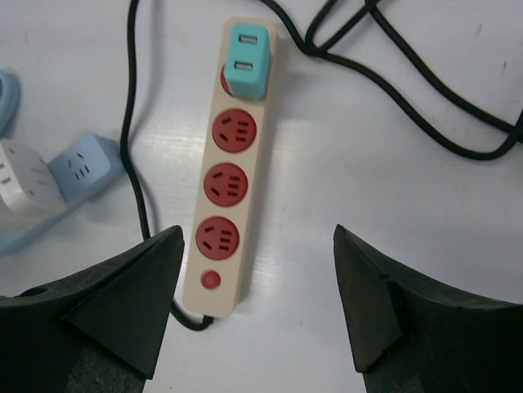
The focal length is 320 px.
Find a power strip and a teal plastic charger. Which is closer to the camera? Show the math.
Power strip: at (237, 123), depth: about 26.2 cm
Teal plastic charger: at (248, 63), depth: about 21.4 cm
Comparison: 21.4 < 26.2
Closer to the camera: teal plastic charger
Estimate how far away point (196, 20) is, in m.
0.30
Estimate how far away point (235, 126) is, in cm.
26.2
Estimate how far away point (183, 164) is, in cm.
30.5
